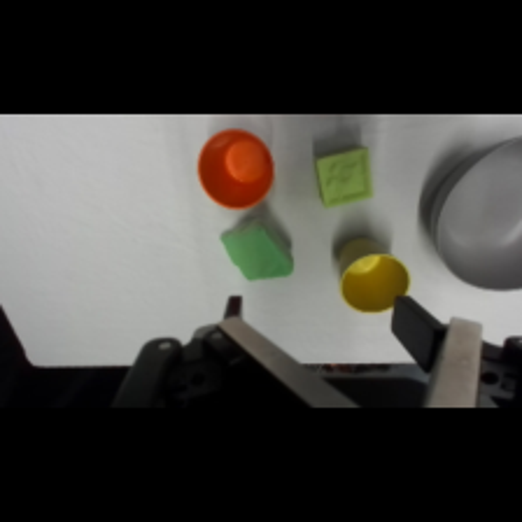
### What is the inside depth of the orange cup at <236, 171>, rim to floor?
7.6cm

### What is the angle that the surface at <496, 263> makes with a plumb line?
28 degrees

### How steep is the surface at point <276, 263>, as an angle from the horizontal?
19 degrees

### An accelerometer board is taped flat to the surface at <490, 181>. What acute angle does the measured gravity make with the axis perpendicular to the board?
1 degree

